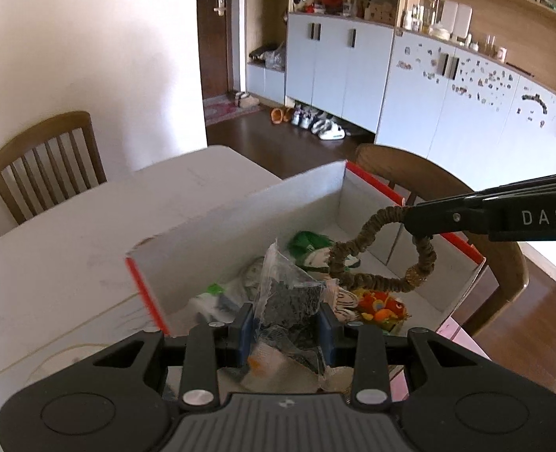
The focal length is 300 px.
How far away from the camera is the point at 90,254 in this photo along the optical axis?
1.233ft

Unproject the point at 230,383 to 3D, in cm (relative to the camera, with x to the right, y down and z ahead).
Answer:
(-4.7, 15.1, 25.5)

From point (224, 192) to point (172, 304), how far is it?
0.758ft

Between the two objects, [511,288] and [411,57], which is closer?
[511,288]

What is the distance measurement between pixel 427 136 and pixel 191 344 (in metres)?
1.936

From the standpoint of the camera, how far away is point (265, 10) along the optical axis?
239.6 cm

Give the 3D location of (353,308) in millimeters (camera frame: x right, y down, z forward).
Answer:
(73, 79, 272)

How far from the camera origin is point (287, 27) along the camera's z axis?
206.3cm

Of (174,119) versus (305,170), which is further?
(305,170)

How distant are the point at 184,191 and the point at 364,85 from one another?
1799mm

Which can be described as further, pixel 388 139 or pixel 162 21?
pixel 388 139

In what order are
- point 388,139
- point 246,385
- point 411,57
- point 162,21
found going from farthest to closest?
1. point 388,139
2. point 411,57
3. point 162,21
4. point 246,385

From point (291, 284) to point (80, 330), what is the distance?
0.303 m

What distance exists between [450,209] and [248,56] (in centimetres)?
308.0

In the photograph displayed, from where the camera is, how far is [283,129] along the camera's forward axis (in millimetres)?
2413

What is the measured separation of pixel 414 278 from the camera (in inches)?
6.88

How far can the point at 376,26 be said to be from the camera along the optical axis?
152.1 centimetres

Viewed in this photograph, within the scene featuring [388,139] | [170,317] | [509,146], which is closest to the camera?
[170,317]

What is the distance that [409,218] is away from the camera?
16.1 cm

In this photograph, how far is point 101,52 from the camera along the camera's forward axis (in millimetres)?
814

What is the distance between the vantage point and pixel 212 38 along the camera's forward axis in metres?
2.471

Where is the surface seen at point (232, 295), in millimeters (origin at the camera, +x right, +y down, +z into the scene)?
(-50, 76, 318)

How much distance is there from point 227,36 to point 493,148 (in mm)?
2604
